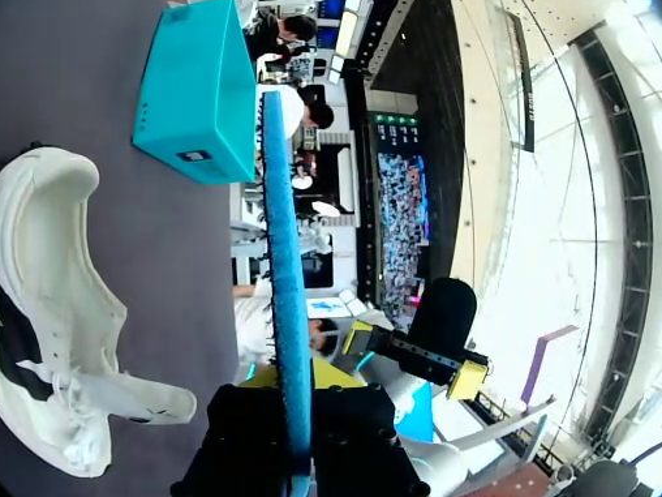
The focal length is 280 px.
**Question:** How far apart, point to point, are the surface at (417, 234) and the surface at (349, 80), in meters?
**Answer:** around 4.81 m

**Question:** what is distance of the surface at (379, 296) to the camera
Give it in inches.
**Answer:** around 285 in

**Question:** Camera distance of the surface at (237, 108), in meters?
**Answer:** around 0.67 m

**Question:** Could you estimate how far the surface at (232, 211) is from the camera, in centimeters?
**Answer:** around 244 cm

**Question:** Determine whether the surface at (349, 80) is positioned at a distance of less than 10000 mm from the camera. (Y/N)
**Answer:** Y

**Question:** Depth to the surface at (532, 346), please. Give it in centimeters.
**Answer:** around 372 cm

